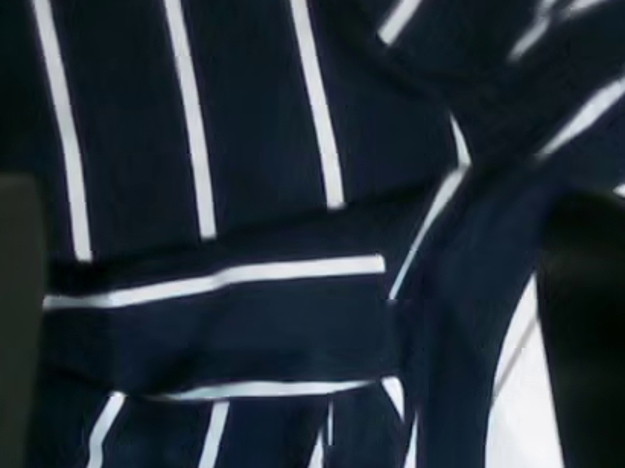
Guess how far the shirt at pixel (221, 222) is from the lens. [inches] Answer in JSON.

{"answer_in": 6.9}

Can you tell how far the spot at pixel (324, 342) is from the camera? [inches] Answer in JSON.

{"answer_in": 7.0}

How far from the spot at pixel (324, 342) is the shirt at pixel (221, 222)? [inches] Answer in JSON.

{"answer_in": 1.3}

